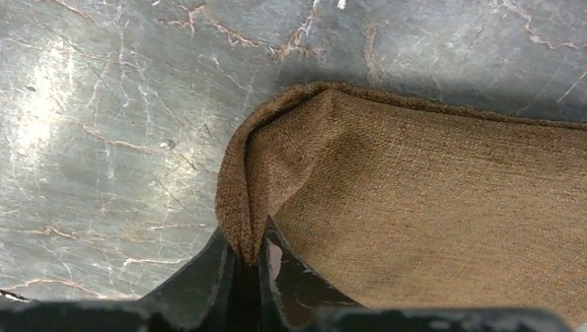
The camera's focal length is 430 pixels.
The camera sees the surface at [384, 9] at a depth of 5.0 inches.
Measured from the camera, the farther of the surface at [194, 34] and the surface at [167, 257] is the surface at [167, 257].
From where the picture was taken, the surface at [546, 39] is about 5.3 inches away.
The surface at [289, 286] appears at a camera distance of 3.3 inches.
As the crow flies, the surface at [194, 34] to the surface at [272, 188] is 2.2 inches.
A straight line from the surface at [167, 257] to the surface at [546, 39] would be 7.9 inches long.
